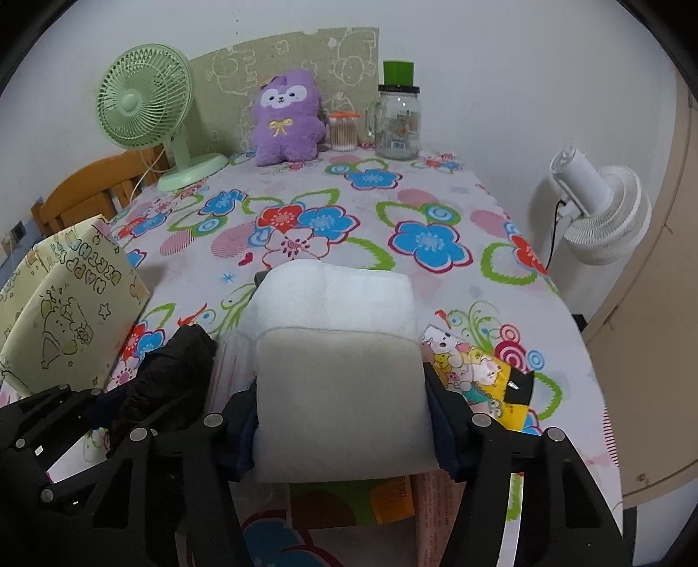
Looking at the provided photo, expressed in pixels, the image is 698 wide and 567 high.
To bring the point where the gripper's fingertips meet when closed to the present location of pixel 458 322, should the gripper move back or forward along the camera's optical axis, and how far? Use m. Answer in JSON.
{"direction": "forward", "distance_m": 0.051}

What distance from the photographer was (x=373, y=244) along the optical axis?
246 mm

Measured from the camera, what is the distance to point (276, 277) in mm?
109

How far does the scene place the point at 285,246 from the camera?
250mm

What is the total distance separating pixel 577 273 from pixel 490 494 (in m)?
1.121

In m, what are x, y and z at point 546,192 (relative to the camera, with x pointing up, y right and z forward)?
(0.299, 0.559, 0.553)

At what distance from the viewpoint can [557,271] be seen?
0.759 metres

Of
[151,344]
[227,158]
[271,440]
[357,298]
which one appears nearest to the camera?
[271,440]

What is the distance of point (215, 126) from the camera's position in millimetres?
491

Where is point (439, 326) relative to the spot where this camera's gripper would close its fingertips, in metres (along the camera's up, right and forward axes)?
(0.018, 0.063, 0.049)

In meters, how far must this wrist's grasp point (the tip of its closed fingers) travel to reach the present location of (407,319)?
0.042

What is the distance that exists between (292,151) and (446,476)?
1.606 ft

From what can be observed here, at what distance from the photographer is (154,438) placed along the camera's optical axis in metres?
0.063

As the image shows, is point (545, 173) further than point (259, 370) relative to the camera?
Yes

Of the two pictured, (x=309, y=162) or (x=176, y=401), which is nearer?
(x=176, y=401)

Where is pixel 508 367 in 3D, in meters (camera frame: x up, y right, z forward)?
(-0.038, 0.089, 0.126)

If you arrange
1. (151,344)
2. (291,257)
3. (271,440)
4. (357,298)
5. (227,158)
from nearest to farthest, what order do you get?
(271,440) → (357,298) → (151,344) → (291,257) → (227,158)

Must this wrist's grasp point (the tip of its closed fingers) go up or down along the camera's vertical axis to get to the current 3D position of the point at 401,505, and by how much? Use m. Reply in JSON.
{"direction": "down", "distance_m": 0.048}

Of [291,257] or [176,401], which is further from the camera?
[291,257]

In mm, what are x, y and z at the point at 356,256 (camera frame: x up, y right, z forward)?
(37, 8, 234)

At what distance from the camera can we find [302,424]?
0.264 ft

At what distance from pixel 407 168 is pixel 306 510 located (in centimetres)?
44.5

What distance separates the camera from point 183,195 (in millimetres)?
393

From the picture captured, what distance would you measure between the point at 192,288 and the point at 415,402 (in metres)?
0.214

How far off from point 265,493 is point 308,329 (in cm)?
9.1

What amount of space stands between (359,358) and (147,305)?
225 mm

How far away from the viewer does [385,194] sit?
1.056 feet
